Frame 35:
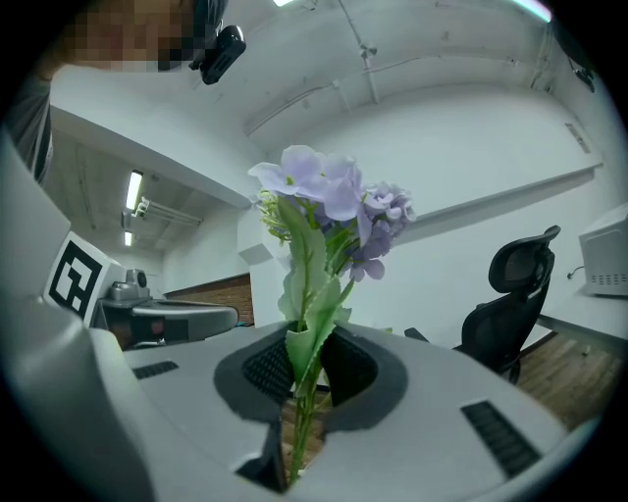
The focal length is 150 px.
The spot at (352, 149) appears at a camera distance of 107 cm.
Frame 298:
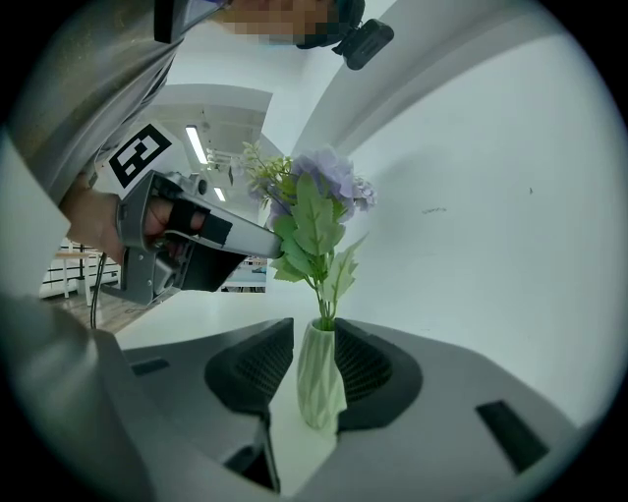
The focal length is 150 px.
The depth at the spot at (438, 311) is 21 cm.
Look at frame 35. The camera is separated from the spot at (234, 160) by 115 cm.
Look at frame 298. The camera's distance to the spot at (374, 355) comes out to 6 cm.
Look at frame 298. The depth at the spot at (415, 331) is 25 cm.
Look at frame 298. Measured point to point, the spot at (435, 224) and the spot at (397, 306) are 19 cm apart.
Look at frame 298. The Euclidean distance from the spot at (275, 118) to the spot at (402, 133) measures 65 cm.
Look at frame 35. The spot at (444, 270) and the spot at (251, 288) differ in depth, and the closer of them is the spot at (444, 270).
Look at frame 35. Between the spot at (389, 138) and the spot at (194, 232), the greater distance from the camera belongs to the spot at (194, 232).
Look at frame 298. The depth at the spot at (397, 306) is 30 cm.
